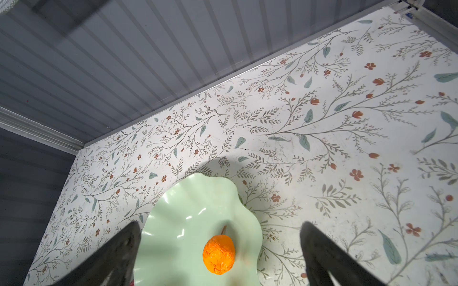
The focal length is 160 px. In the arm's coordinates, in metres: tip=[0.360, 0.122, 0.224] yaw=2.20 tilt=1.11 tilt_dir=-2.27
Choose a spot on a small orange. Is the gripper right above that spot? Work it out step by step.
Small orange: at (218, 255)
Where the gripper would land: (276, 243)
Gap right in the picture ≈ -0.078 m
Gap up in the picture ≈ -0.014 m
Picture right, in the arm's axes = (cos(yaw), sin(yaw)) = (cos(2.20), sin(2.20)) = (-0.589, 0.808)
Picture up, in the arm's axes = (-sin(yaw), cos(yaw)) = (-0.808, -0.589)
Move = gap right * picture right + gap up * picture up = -0.078 * (-0.589, 0.808) + (-0.014) * (-0.808, -0.589) = (0.057, -0.055) m
Target = tip + move = (0.360, 0.122) + (0.057, -0.055) = (0.417, 0.067) m
Length of the move = sqrt(0.057^2 + (-0.055)^2) = 0.079 m
Lined up (within 0.02 m)? 0.079 >= 0.02, so no
